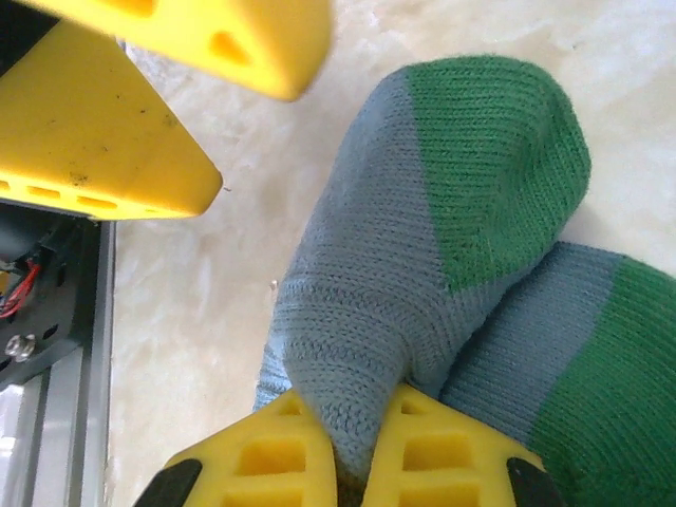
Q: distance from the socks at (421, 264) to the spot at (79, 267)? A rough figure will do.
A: Straight line: 21cm.
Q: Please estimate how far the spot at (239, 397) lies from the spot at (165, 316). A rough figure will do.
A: 6cm or so.
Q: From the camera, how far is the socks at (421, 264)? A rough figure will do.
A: Estimated at 8cm.
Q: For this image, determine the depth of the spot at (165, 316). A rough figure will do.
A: Estimated at 18cm.
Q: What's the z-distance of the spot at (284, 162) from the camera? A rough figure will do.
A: The spot at (284, 162) sits about 19cm away.
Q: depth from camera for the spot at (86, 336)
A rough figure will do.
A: Somewhere near 20cm.
